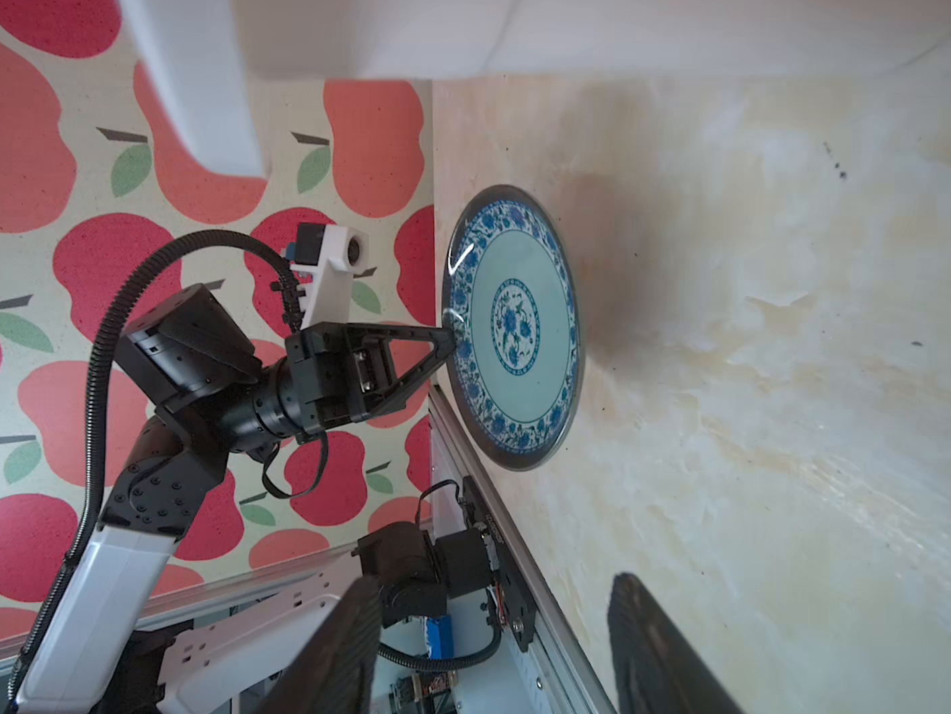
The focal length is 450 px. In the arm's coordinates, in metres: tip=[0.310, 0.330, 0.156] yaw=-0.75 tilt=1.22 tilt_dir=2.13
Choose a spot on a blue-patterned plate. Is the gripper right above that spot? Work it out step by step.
Blue-patterned plate: at (510, 314)
Spot straight below the gripper: (895, 474)
Offset right in the image ≈ -0.173 m
Offset up in the image ≈ 0.025 m
Image right, in the arm's axes = (cos(yaw), sin(yaw)) = (cos(-0.75), sin(-0.75)) = (0.732, -0.682)
Image up, in the arm's axes = (-sin(yaw), cos(yaw)) = (0.682, 0.732)
Move = offset right × image right + offset up × image up = -0.173 × (0.732, -0.682) + 0.025 × (0.682, 0.732) = (-0.110, 0.136) m
Target = tip + move = (0.310, 0.330) + (-0.110, 0.136) = (0.200, 0.466) m
Distance to move = √((-0.110)² + 0.136²) = 0.175 m
Lined up (within 0.02 m)? 0.175 ≥ 0.02, so no
